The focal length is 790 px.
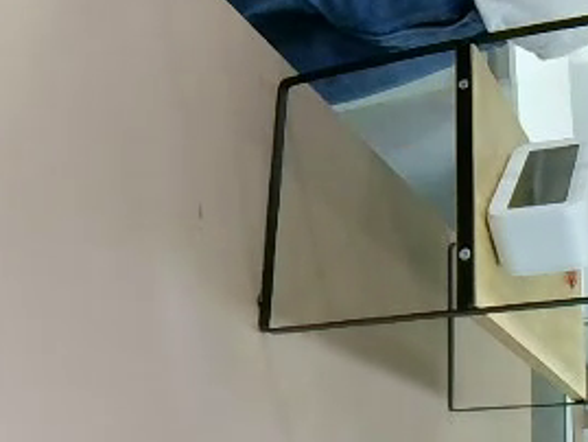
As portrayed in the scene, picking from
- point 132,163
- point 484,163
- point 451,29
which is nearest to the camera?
point 132,163

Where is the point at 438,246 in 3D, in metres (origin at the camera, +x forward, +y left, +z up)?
(0.918, -0.169, -0.028)

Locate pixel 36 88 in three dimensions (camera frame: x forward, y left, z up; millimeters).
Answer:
(403, 137, 72)

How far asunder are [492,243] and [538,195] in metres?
0.05

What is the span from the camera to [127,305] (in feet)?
1.46

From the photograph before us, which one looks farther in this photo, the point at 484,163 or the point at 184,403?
the point at 484,163

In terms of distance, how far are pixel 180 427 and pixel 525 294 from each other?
265mm

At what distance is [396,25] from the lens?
0.81 meters

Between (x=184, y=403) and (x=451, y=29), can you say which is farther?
(x=451, y=29)

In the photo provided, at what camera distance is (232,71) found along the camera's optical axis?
1.895 feet

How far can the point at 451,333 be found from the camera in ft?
3.00

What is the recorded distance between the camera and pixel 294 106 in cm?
65.3

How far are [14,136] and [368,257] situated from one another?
42.0cm

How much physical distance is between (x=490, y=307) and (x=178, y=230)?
0.20 meters

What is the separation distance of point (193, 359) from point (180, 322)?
2.5 centimetres

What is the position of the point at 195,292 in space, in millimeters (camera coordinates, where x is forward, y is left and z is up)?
(500, 63, -44)

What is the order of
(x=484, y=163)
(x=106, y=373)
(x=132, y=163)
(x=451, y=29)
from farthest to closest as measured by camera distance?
(x=451, y=29)
(x=484, y=163)
(x=132, y=163)
(x=106, y=373)

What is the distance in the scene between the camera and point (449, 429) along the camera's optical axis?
865mm

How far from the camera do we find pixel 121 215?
0.45 metres

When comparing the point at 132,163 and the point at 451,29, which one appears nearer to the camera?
the point at 132,163

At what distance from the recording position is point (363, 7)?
0.80 meters

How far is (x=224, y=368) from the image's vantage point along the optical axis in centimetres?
51.3

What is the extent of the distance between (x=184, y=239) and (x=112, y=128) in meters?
0.09
